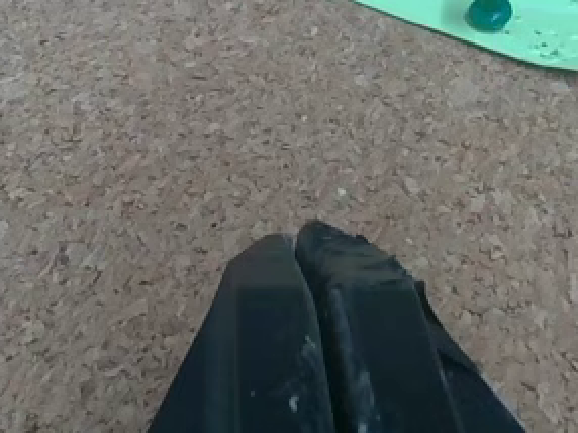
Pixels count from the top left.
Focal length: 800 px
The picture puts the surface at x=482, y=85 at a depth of 13.4 centimeters.
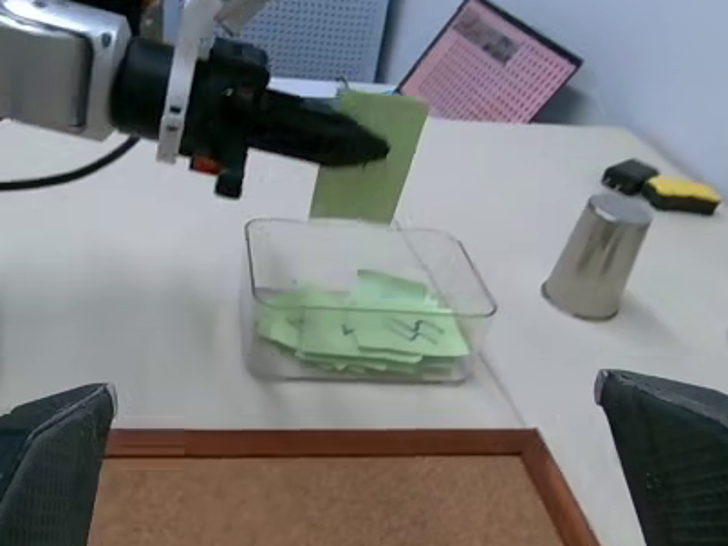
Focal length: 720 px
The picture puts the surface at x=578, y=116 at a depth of 99.1 centimeters.
